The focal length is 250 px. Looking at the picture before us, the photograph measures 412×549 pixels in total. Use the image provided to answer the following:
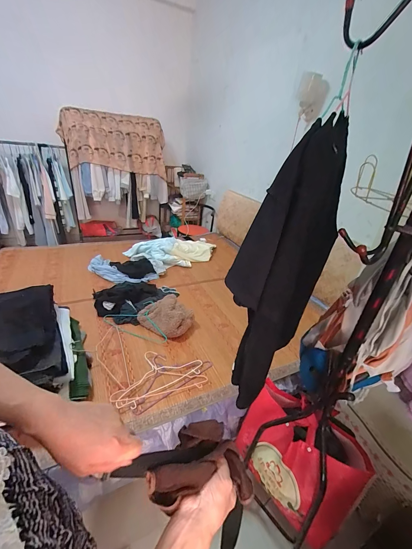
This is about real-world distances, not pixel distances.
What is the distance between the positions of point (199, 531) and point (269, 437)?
0.659m

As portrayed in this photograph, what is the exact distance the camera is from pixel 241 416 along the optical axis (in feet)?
3.432

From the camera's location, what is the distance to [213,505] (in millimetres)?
336

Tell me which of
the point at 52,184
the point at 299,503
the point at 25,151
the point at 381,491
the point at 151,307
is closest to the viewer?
the point at 299,503

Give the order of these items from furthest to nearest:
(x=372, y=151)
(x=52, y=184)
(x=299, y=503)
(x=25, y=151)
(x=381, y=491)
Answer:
(x=52, y=184) → (x=25, y=151) → (x=372, y=151) → (x=381, y=491) → (x=299, y=503)

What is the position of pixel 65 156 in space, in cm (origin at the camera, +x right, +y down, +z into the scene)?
(-128.1, -107.6, 227.8)

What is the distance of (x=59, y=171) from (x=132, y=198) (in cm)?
68.1

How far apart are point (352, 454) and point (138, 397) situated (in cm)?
74.5

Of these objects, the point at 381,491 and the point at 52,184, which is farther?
the point at 52,184

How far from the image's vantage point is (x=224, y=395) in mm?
1004

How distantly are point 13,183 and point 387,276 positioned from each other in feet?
8.974

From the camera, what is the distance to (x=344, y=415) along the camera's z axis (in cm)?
102.0

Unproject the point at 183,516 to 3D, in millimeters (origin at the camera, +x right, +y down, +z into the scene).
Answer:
(-30, 318, 329)

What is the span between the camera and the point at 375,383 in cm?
74.2

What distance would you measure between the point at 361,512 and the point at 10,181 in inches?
120.82

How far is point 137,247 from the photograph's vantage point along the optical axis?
1902 millimetres

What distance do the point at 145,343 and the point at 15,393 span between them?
37.57 inches

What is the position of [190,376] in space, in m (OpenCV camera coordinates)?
(-0.066, 0.437, 1.070)

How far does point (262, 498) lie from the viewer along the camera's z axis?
974 mm

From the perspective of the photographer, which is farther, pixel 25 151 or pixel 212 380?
pixel 25 151

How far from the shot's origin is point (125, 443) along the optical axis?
0.316m

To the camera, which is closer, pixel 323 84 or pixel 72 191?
pixel 323 84

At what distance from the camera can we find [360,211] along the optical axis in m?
1.421
